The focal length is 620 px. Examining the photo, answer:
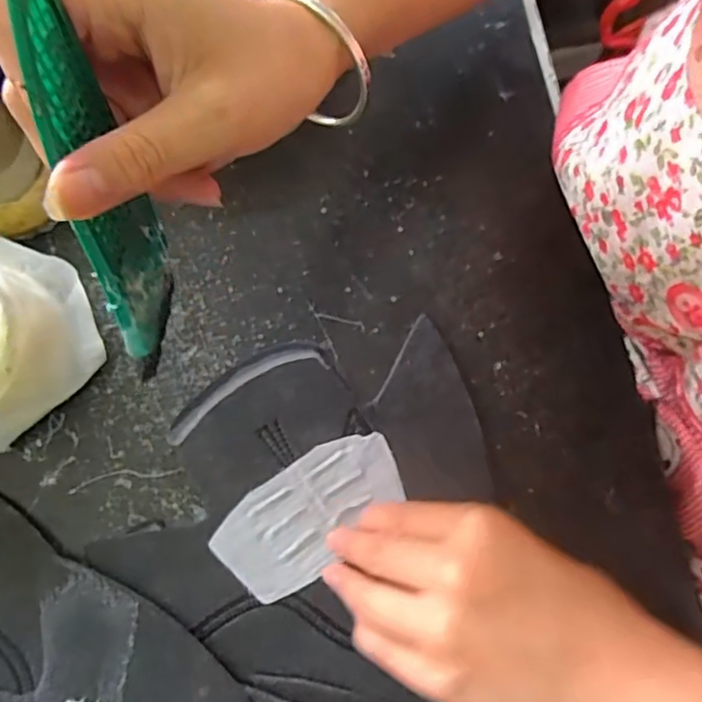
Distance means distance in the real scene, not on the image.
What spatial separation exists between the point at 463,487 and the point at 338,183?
181 millimetres

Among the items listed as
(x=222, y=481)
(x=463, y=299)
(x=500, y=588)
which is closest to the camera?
(x=500, y=588)

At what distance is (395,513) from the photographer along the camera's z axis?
0.27 meters

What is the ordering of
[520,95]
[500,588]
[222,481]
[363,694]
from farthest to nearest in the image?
[520,95]
[222,481]
[363,694]
[500,588]

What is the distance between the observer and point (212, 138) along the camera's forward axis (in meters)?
0.19

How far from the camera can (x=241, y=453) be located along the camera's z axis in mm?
308

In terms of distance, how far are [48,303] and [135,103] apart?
0.12m

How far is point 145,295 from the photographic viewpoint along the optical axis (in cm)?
22.3

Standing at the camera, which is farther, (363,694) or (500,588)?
(363,694)

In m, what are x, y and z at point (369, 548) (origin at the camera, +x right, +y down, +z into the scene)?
(0.008, 0.082, 0.260)

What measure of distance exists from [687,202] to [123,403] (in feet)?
0.88

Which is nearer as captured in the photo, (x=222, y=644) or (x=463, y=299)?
(x=222, y=644)

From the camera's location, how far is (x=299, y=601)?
11.41 inches

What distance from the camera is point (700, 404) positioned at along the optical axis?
0.21 metres

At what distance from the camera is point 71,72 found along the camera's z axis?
0.18 metres

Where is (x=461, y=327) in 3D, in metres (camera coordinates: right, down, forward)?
(0.058, -0.012, 0.331)

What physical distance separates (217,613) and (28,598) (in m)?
0.09

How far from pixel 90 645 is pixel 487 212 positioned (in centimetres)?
29.2

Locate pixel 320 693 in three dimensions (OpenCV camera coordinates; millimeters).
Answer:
(-14, 150, 273)

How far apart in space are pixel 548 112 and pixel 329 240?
0.15 metres

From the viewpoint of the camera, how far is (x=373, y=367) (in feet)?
1.07

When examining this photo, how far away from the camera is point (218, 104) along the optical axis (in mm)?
189
